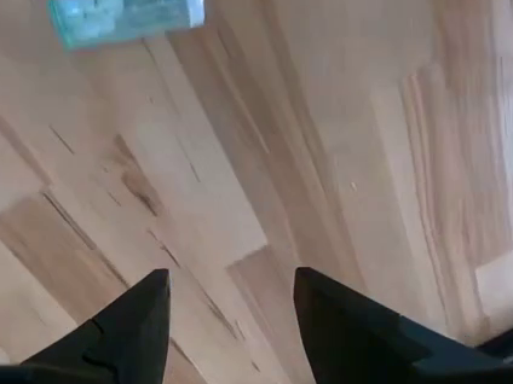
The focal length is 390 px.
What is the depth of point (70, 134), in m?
0.198
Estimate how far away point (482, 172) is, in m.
0.261
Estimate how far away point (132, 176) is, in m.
0.214
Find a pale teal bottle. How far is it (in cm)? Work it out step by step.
Position in the image: (94, 22)
Edge pixels: (53, 24), (202, 24)
Apparent span = 202 − 53 = 149 px
Physical span ≈ 6.7 cm
Depth = focal length × physical span / apparent span = 390 × 6.7 / 149 = 17.5 cm
